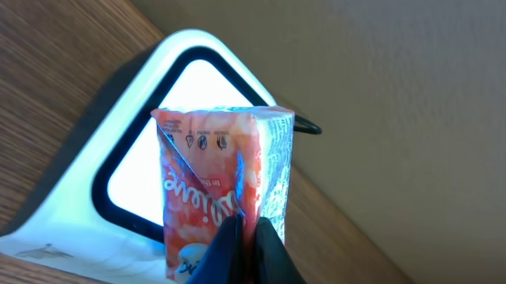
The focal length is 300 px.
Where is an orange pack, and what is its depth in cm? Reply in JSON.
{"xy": [226, 145], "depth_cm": 8.9}
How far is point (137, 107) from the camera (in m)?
0.12
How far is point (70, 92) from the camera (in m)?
0.17
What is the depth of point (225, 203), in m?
0.09
